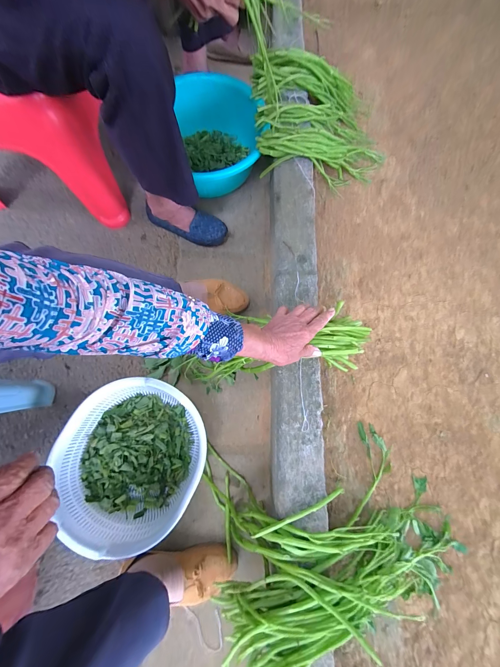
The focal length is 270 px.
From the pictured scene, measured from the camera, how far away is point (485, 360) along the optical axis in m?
0.627

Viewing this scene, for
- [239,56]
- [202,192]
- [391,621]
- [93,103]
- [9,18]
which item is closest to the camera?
[9,18]

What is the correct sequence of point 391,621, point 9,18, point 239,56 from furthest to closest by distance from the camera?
point 239,56 > point 391,621 > point 9,18

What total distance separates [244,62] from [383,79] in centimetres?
47.0

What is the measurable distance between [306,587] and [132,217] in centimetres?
93.4

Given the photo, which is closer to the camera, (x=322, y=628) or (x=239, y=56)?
(x=322, y=628)

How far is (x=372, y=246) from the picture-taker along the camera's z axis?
0.700 metres

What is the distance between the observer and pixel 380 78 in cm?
86.4

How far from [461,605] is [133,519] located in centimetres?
65.8

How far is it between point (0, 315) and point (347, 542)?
53.9 cm

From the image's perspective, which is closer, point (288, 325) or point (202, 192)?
point (288, 325)

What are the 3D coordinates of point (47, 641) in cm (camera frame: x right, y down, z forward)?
(-22.3, 33.9, 30.0)

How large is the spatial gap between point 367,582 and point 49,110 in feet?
3.272

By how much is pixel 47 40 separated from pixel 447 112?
103.9cm

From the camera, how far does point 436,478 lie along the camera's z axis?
561 mm

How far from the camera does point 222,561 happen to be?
1.777ft

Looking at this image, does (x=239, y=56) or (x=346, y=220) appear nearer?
(x=346, y=220)

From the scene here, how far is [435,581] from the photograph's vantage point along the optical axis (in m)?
0.522

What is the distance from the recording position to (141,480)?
1.971ft

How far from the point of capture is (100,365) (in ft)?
2.232

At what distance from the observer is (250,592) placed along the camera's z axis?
46.3 centimetres

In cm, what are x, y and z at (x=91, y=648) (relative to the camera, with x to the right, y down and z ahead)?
(-18.3, 36.4, 31.5)

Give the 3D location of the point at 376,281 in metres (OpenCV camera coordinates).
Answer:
(0.313, -0.128, 0.672)
